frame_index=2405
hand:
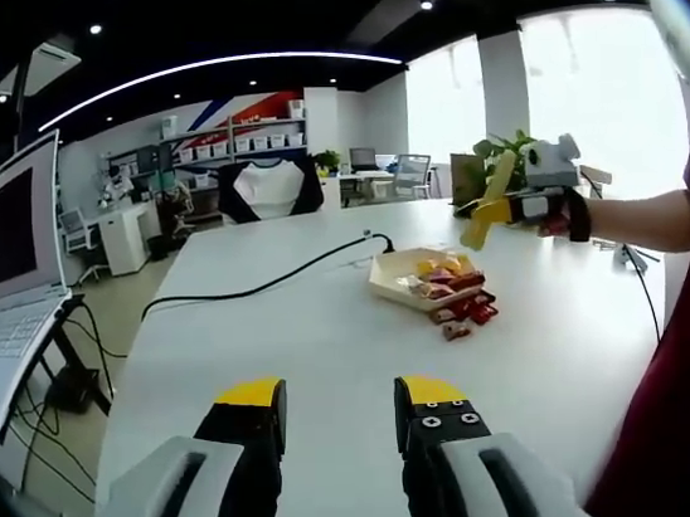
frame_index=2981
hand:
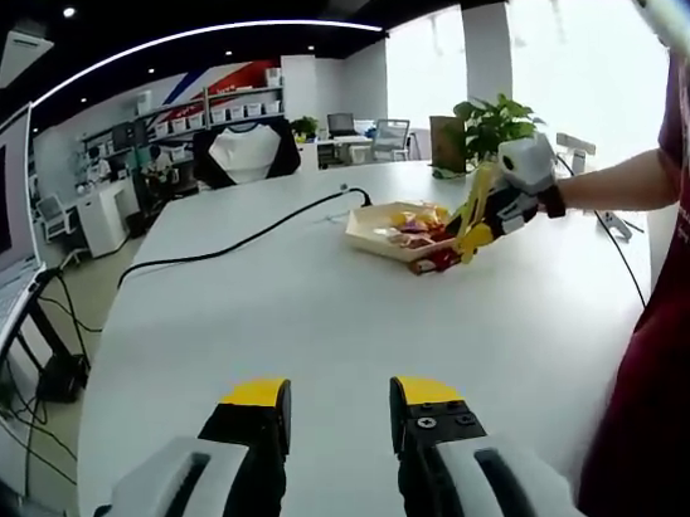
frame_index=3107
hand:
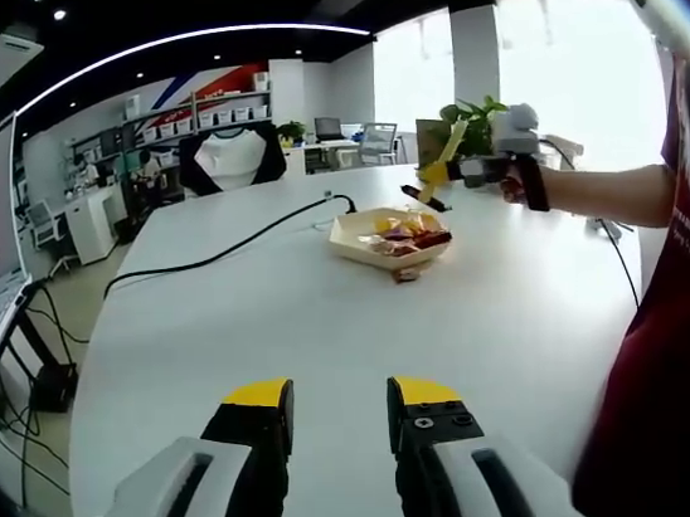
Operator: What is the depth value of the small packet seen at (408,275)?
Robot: approximately 36.2cm
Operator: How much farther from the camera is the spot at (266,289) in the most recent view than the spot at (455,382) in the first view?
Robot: 10.0cm
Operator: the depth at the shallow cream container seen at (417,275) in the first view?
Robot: approximately 47.9cm
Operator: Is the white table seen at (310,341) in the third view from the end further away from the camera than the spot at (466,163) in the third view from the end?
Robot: no
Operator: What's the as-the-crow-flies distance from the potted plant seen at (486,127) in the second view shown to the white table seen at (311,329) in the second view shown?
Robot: approximately 91.1cm
